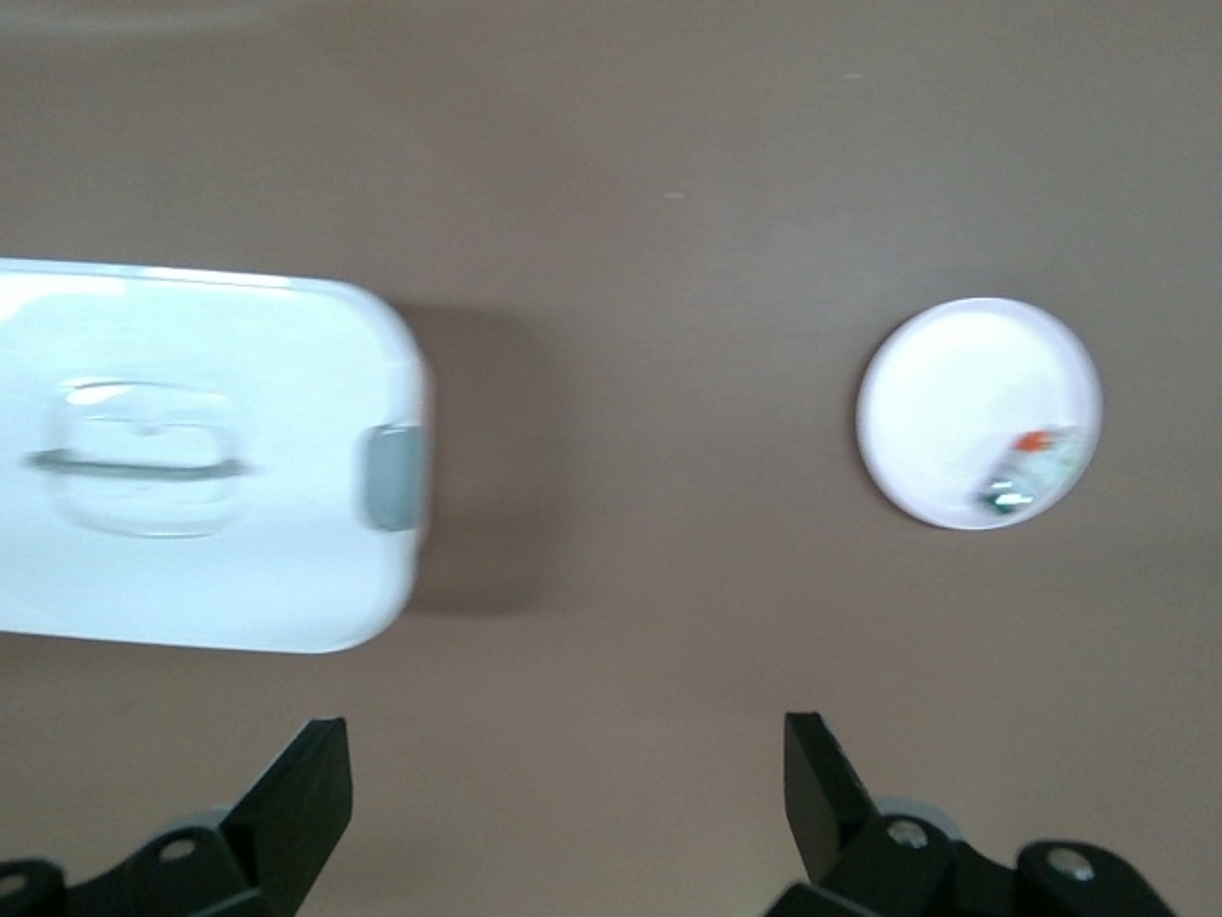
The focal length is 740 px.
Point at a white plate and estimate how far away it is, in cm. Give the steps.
Position in the image: (978, 373)
Opposite edges: (858, 413), (1100, 413)
Size in the image = 1100 - 858 = 242 px
Actual size ≈ 20.0 cm
Depth = focal length · actual size / size in the image = 740 · 20.0 / 242 = 61.2 cm
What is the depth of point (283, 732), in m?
0.65
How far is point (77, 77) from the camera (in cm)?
59.2
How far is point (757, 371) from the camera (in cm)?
60.4
